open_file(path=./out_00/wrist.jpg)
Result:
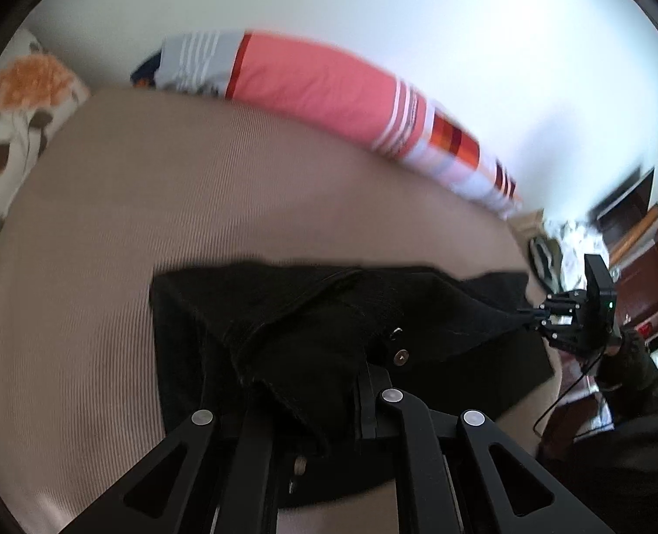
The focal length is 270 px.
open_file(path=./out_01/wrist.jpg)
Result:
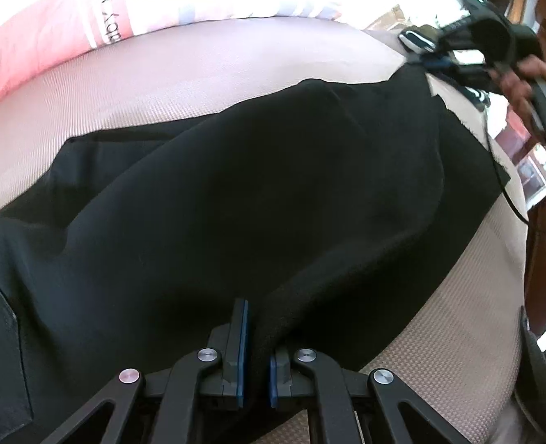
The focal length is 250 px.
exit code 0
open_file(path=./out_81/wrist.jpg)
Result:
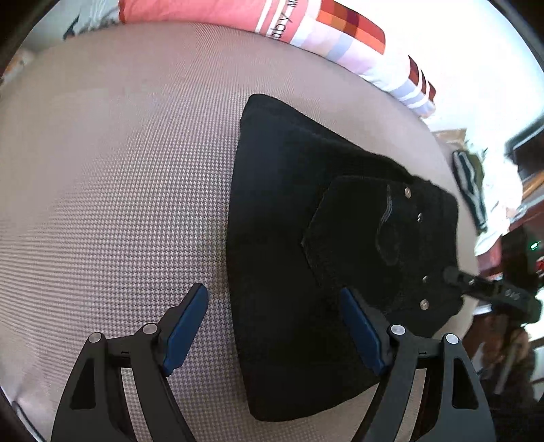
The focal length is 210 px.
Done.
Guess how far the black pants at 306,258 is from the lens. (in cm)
12.9
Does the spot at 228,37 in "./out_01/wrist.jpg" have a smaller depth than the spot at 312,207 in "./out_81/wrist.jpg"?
Nope.
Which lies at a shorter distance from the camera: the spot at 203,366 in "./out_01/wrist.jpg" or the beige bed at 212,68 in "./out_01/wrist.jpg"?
spot at 203,366 in "./out_01/wrist.jpg"
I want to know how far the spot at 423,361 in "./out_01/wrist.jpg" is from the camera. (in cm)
12.3
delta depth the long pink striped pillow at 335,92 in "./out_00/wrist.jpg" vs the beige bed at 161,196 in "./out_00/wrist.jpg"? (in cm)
15.9
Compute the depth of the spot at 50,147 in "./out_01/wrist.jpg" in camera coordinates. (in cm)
16.0
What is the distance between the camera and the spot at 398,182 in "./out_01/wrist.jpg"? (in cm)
17.0
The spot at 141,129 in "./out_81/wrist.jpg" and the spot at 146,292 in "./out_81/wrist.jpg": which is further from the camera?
spot at 141,129 in "./out_81/wrist.jpg"
